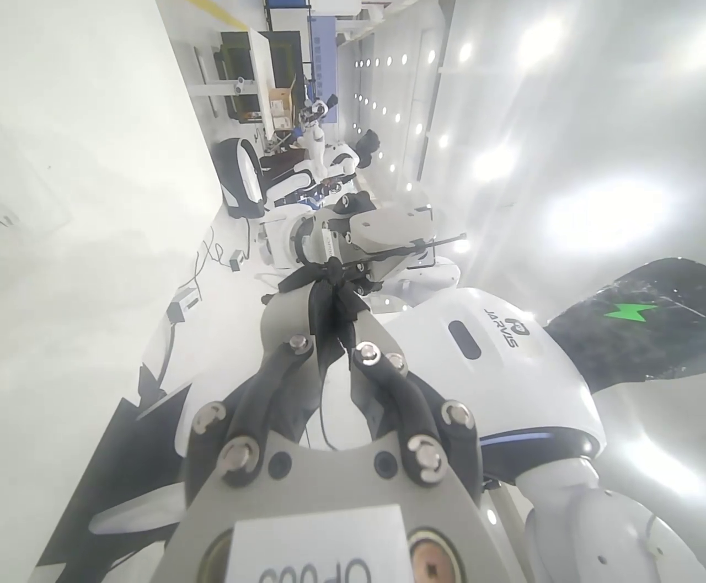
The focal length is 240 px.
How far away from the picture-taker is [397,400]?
0.232ft

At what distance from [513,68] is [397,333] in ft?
17.03

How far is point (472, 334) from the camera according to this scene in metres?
0.37

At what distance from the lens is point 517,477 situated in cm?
33.3

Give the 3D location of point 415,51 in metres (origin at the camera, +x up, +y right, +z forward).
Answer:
(4.831, 1.533, 4.989)

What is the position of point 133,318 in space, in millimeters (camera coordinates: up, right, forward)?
(-41, -289, 344)

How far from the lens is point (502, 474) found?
33.6 centimetres

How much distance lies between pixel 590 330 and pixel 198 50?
3056 mm

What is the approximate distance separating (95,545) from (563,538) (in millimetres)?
804

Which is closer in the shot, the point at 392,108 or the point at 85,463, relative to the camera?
the point at 85,463

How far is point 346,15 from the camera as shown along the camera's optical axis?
15.924 feet

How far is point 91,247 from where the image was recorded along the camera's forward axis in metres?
0.29

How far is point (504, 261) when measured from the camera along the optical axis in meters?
4.25

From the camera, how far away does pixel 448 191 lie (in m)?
4.97

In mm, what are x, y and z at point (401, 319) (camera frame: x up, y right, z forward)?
(-57, 117, 461)

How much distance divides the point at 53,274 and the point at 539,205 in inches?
190.12

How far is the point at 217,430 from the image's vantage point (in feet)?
0.23

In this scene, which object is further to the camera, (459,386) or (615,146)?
(615,146)

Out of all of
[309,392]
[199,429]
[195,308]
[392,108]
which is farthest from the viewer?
[392,108]

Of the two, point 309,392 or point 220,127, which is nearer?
point 309,392

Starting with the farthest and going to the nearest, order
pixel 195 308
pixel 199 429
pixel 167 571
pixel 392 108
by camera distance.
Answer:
1. pixel 392 108
2. pixel 195 308
3. pixel 199 429
4. pixel 167 571

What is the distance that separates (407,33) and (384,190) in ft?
9.82

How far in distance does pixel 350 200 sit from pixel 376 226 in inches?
1.68
